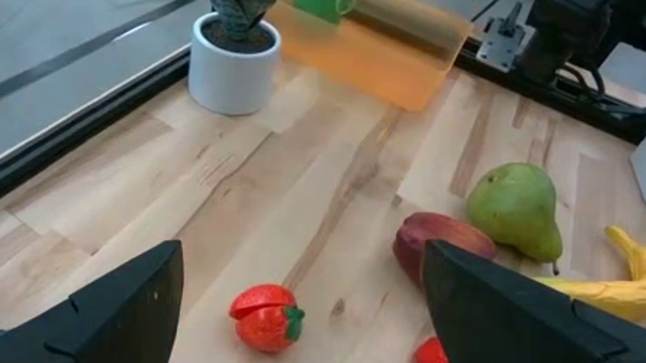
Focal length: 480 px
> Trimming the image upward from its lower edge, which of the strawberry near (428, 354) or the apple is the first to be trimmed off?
the strawberry
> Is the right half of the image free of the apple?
no
